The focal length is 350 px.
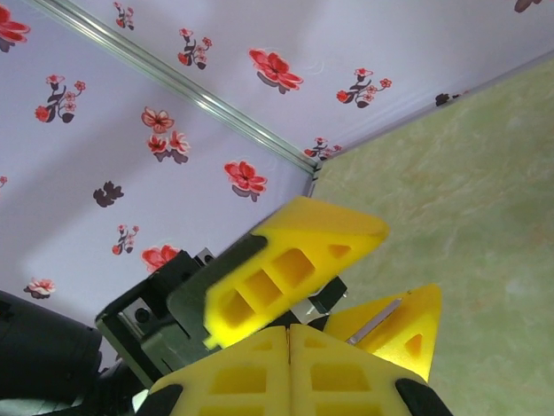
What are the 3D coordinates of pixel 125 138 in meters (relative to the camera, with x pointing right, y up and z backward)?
(-0.325, 0.148, -0.742)

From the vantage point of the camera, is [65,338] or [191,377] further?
[65,338]

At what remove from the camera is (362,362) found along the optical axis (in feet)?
0.230

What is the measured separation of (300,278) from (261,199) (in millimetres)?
773

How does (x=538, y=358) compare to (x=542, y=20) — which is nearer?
(x=538, y=358)

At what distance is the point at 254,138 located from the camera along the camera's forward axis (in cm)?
87.8

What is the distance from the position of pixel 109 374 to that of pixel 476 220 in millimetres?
416

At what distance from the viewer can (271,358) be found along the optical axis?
0.073 metres

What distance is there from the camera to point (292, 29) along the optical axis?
58.1 centimetres

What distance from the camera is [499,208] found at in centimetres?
39.9

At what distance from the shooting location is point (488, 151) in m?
0.449

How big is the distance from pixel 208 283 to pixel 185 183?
0.714 meters

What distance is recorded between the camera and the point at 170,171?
778 millimetres

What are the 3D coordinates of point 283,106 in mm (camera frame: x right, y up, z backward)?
(14, 226, -773)

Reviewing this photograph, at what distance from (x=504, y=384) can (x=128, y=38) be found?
2.835 ft

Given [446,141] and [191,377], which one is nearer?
[191,377]

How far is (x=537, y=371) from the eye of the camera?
11.66 inches

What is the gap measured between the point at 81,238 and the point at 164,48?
16.89 inches

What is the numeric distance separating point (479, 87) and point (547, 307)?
36.6 cm

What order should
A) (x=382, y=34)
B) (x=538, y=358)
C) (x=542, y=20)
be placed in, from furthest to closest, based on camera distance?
(x=382, y=34)
(x=542, y=20)
(x=538, y=358)

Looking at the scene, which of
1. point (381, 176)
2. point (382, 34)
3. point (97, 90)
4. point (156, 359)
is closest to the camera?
point (156, 359)

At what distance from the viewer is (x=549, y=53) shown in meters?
0.448

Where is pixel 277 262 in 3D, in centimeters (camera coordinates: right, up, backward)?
(0.0, -1.6, -10.4)
